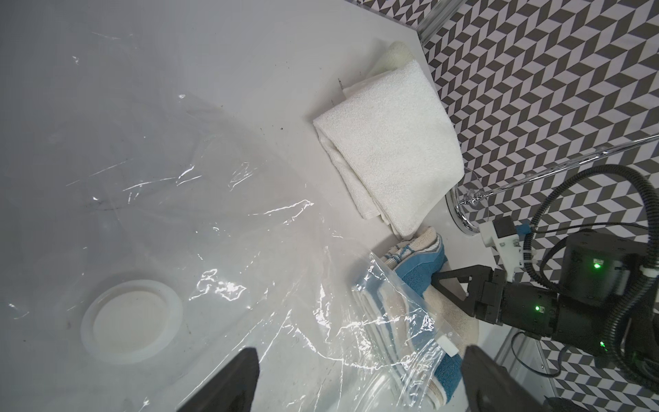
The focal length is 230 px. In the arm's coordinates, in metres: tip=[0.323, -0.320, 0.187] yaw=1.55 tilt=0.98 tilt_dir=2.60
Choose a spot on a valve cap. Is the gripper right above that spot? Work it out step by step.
Valve cap: pixel (131, 322)
Going straight down, the gripper lands at: (239, 320)
Gap right in the picture: about -0.079 m
Gap up in the picture: about 0.002 m
Picture right, in the arm's axes = (cos(yaw), sin(yaw)) = (cos(1.55), sin(1.55)) = (0.021, 1.000)
Picture up, in the arm's axes = (-sin(yaw), cos(yaw)) = (-1.000, 0.021)
Move = gap right * picture right + gap up * picture up = -0.079 * (0.021, 1.000) + 0.002 * (-1.000, 0.021) = (-0.004, -0.079) m
Target = tip + move = (0.323, -0.320) + (-0.004, -0.079) = (0.319, -0.399) m
Distance to move = sqrt((-0.004)^2 + (-0.079)^2) = 0.079 m
Lined up (within 0.02 m)? 0.079 >= 0.02, so no
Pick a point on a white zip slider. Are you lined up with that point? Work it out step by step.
White zip slider: pixel (448, 345)
Going straight down, the gripper lands at: (239, 320)
Gap right in the picture: about 0.257 m
Gap up in the picture: about -0.038 m
Picture right, in the arm's axes = (cos(yaw), sin(yaw)) = (cos(1.55), sin(1.55)) = (0.021, 1.000)
Picture up, in the arm's axes = (-sin(yaw), cos(yaw)) = (-1.000, 0.021)
Move = gap right * picture right + gap up * picture up = 0.257 * (0.021, 1.000) + (-0.038) * (-1.000, 0.021) = (0.043, 0.256) m
Target = tip + move = (0.323, -0.320) + (0.043, 0.256) = (0.366, -0.064) m
Distance to move = sqrt(0.043^2 + 0.256^2) = 0.260 m
Lined up (within 0.02 m)? 0.260 >= 0.02, so no
